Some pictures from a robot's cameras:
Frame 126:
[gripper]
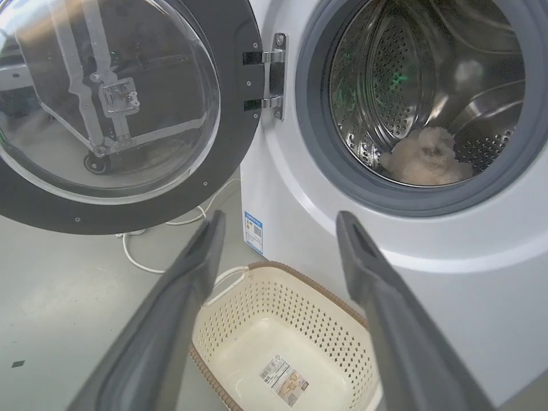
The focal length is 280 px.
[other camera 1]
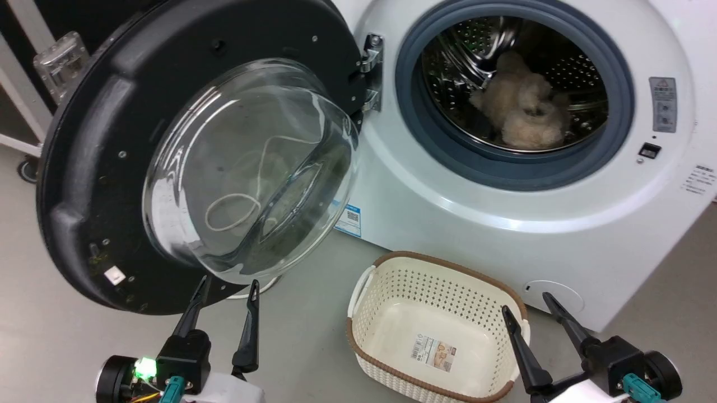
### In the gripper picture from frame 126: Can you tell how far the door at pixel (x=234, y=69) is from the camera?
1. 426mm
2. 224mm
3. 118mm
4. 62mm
1

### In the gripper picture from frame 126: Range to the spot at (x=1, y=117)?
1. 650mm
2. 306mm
2

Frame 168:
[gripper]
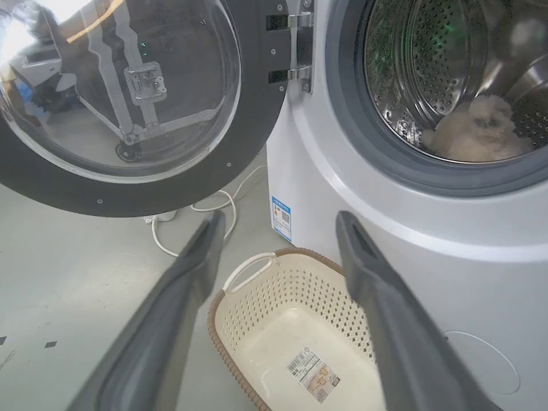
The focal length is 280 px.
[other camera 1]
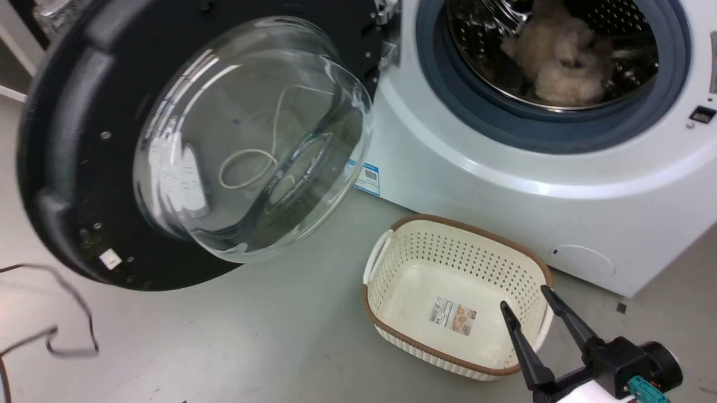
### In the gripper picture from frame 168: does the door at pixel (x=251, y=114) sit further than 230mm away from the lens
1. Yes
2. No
1

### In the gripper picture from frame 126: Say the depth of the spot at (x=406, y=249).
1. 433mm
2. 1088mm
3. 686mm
1

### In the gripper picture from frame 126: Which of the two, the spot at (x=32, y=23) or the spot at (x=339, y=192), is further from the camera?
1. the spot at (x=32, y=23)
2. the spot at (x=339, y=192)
2

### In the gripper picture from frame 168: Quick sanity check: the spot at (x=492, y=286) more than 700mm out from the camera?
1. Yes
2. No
2

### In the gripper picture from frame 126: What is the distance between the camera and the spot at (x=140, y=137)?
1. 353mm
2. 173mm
1

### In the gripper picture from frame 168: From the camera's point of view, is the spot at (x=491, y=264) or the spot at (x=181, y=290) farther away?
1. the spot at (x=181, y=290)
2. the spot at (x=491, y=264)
2

